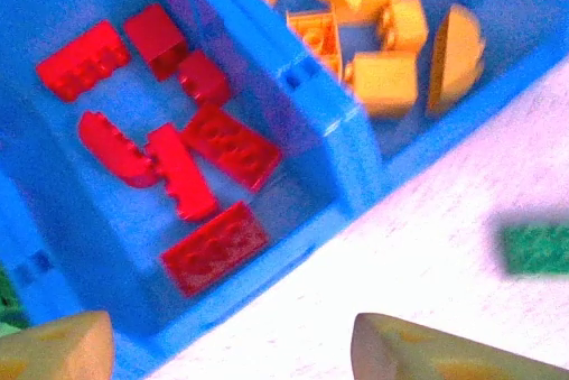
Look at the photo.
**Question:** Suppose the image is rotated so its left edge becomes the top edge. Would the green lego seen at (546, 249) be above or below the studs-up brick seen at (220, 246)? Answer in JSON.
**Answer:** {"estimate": "below"}

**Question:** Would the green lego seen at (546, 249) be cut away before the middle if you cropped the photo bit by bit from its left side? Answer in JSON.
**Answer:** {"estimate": "no"}

